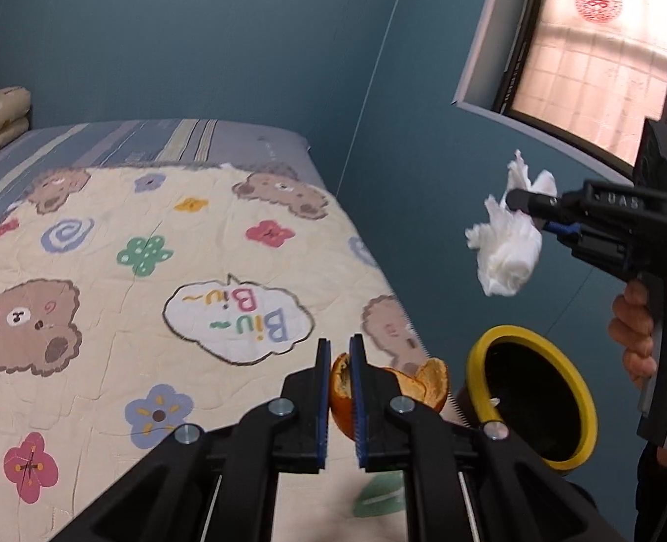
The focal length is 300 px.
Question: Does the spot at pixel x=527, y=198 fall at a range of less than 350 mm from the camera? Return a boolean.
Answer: True

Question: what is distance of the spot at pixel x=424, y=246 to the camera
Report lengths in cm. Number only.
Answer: 101.5

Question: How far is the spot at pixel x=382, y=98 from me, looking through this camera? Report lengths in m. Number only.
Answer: 1.342

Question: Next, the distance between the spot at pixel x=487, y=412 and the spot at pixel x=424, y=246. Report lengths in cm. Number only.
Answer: 77.1

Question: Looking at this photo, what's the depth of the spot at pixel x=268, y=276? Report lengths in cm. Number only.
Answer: 44.9

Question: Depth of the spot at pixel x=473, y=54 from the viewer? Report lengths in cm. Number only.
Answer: 73.4

